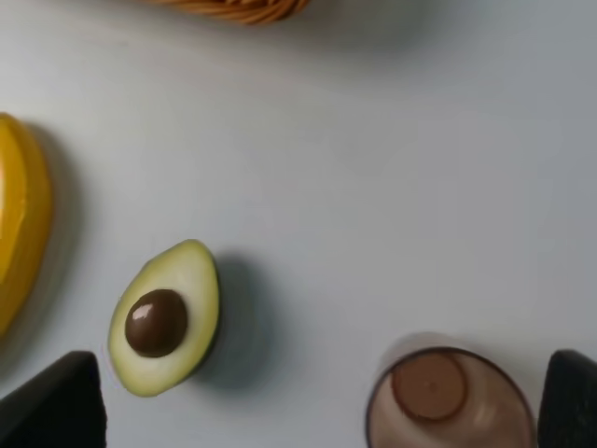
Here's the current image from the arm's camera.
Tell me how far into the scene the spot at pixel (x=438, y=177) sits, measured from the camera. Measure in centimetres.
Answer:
Looks like 34.0 centimetres.
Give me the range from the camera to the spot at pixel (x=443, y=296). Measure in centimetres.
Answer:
Estimated at 33.2 centimetres.
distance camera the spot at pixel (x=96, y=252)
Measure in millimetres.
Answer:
Roughly 368 millimetres.
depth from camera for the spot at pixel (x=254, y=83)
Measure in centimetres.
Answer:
Looks like 36.4 centimetres.
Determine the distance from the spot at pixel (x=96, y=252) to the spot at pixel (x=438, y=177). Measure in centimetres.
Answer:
approx 22.2 centimetres
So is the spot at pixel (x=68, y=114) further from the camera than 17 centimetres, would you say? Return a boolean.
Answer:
True
